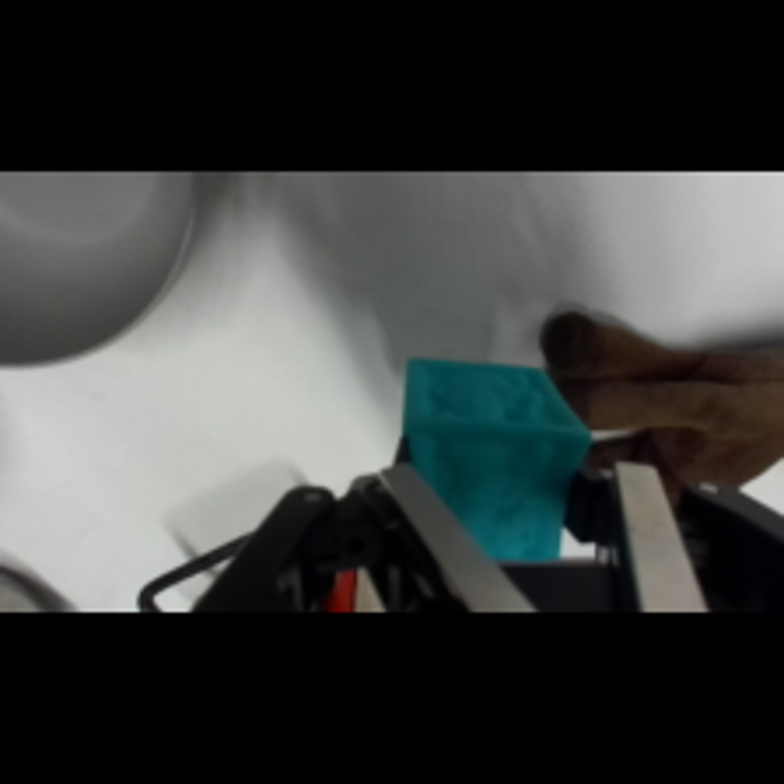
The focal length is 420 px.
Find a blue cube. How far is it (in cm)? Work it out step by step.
Location: (491, 460)
Edges: (404, 456), (578, 468)
Apparent size = √((578 − 404)² + (468 − 456)²) = 174 px
Real size ≈ 5.3 cm
Depth = focal length × real size / apparent size = 420 × 5.3 / 174 = 12.8 cm
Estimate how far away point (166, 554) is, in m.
0.287
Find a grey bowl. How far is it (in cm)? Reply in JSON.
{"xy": [78, 264], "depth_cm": 20.4}
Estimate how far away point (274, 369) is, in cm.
23.4
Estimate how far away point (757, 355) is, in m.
0.200
